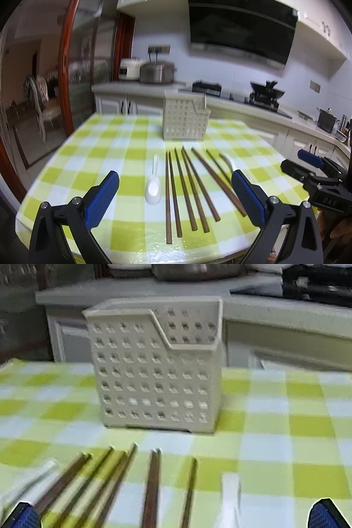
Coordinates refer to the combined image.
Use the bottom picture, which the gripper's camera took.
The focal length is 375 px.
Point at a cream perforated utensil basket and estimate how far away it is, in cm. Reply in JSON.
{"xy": [158, 366], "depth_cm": 41.6}
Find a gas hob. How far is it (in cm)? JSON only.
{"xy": [331, 278], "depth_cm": 80.0}
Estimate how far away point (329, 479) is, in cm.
34.7
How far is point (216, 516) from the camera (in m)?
0.31
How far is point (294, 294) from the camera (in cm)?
78.1
